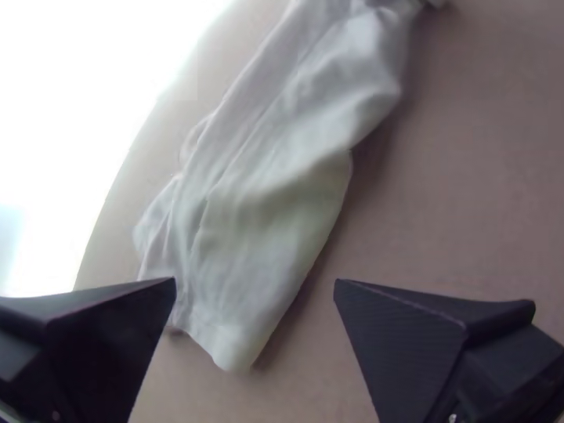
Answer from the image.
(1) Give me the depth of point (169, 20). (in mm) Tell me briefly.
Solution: Point (169, 20) lies at roughly 502 mm from the camera.
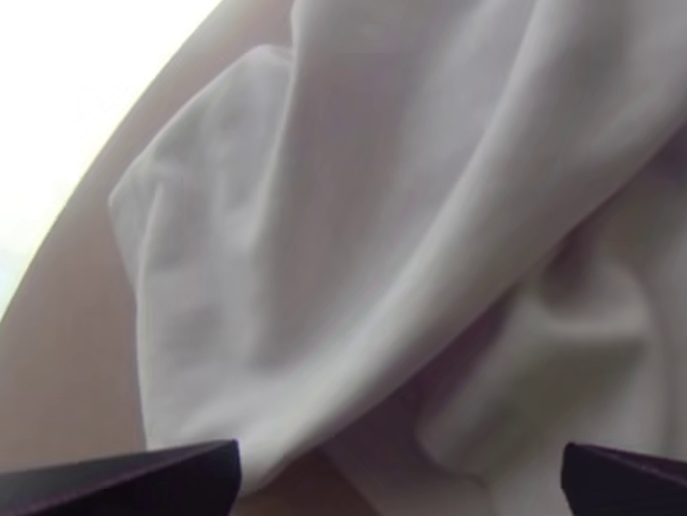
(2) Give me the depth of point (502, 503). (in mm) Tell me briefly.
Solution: Point (502, 503) lies at roughly 134 mm from the camera.
